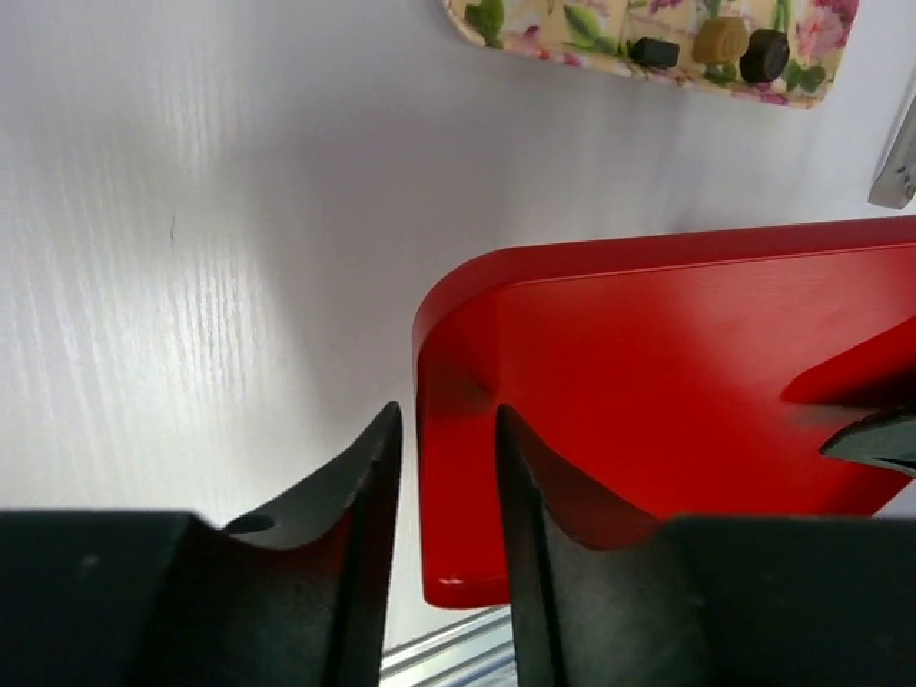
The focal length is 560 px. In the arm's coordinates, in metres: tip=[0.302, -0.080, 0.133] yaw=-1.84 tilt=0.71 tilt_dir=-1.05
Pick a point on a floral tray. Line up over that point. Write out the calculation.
Floral tray: at (593, 35)
Where the gripper would land: (446, 415)
Offset right in the picture ~ 0.148 m
Offset up in the picture ~ 0.109 m
Picture right, in the arm's axes = (cos(yaw), sin(yaw)) = (cos(-1.84), sin(-1.84)) = (-0.266, -0.964)
Picture up, in the arm's axes = (-sin(yaw), cos(yaw)) = (0.964, -0.266)
Move = offset right * picture right + offset up * picture up = 0.148 * (-0.266, -0.964) + 0.109 * (0.964, -0.266) = (0.066, -0.172) m
Goal = tip + move = (0.302, -0.080) + (0.066, -0.172) = (0.368, -0.252) m
Distance to move = sqrt(0.066**2 + (-0.172)**2) = 0.184 m
Already lined up (within 0.02 m)? 0.184 >= 0.02, so no
